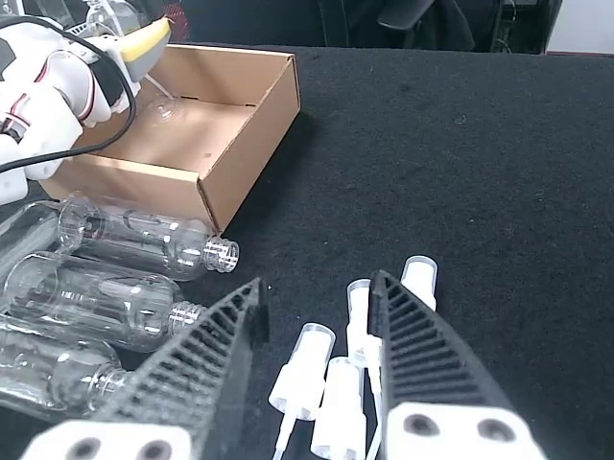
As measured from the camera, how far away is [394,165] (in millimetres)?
297

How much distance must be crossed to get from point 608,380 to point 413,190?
14.3cm

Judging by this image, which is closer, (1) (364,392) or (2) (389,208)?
(1) (364,392)

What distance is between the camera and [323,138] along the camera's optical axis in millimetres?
325

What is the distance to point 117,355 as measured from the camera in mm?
226

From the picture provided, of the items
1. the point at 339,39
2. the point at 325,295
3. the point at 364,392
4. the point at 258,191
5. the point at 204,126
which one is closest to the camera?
the point at 364,392

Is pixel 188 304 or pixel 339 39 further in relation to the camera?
pixel 339 39

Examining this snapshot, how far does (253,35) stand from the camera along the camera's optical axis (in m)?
0.647

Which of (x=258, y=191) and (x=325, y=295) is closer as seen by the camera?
(x=325, y=295)

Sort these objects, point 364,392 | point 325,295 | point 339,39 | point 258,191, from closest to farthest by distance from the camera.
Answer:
point 364,392
point 325,295
point 258,191
point 339,39

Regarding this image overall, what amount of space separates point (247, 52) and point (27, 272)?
19.9cm

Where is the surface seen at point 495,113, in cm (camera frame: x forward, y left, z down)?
(32.0, -14.3, -8.2)

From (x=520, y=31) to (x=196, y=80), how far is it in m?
0.844

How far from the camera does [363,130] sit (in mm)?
326

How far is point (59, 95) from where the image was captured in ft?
0.822

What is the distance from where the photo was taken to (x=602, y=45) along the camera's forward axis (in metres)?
1.376

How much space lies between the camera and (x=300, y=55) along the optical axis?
1.347 feet

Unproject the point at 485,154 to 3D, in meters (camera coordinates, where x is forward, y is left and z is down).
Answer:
(0.294, -0.125, -0.047)

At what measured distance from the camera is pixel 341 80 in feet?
1.225

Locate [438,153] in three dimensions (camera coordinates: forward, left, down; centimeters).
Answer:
(30.0, -9.5, -4.9)

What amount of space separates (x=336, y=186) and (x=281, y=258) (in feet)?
0.219

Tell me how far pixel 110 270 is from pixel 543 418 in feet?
0.727

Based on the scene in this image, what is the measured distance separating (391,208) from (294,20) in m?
0.433
